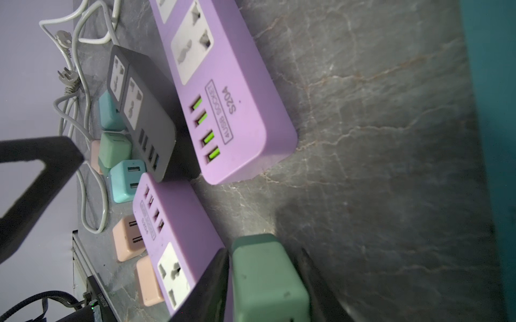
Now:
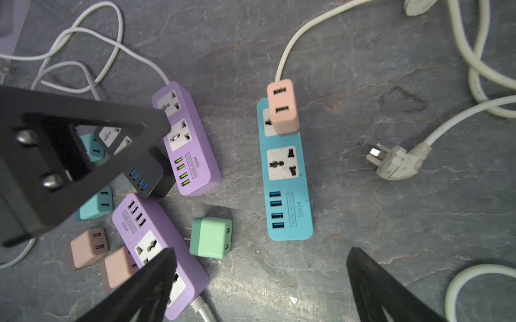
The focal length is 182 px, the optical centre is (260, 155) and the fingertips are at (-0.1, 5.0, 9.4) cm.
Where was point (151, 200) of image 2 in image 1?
[173, 184]
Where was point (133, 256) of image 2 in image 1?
[157, 278]
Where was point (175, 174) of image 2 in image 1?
[192, 135]
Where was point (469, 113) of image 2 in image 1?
out of view
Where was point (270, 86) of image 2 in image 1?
out of view
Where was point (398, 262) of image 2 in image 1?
out of view
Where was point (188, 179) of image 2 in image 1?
[217, 147]
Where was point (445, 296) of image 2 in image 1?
out of view
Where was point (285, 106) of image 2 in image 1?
out of view
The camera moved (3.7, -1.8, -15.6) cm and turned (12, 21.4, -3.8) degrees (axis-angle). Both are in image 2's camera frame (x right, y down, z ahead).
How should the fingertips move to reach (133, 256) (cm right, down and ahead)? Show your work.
Same point in image 1: (157, 278)
Lens distortion: small
Corrected for the turn = (157, 278) rotated by (-12, -21.4, 3.8) degrees = (-35, 411)
Shift in x = -35 - 133 = -168 px
Pixels from centre = -35 - 260 = -295 px
Depth = (focal length × move right - pixels from centre × move ahead) / shift = (182 × 3.7 - (-295) × (-15.6)) / (-168) = (673.4 - 4602) / (-168) = -3928.6 / (-168) = 23.4 cm
Right of the camera ≈ -16.5 cm
Down from the camera ≈ 12.3 cm
From the fingertips = (right, down, depth) - fingertips = (-16.5, 12.3, 23.4) - (-0.1, 5.0, 9.4) = (-16.4, 7.3, 14.0) cm
Would closing now pinch that exact spot? no
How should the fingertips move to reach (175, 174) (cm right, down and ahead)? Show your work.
Same point in image 1: (192, 135)
Lens distortion: small
Corrected for the turn = (192, 135) rotated by (-12, -21.4, 3.8) degrees = (98, 165)
Shift in x = 98 - 175 = -77 px
Pixels from centre = 98 - 260 = -162 px
Depth = (focal length × move right - pixels from centre × move ahead) / shift = (182 × 3.7 - (-162) × (-15.6)) / (-77) = (673.4 - 2527.2) / (-77) = -1853.8 / (-77) = 24.1 cm
Right of the camera ≈ -11.4 cm
Down from the camera ≈ 2.4 cm
From the fingertips = (right, down, depth) - fingertips = (-11.4, 2.4, 24.1) - (-0.1, 5.0, 9.4) = (-11.3, -2.6, 14.7) cm
Would closing now pinch that exact spot? no
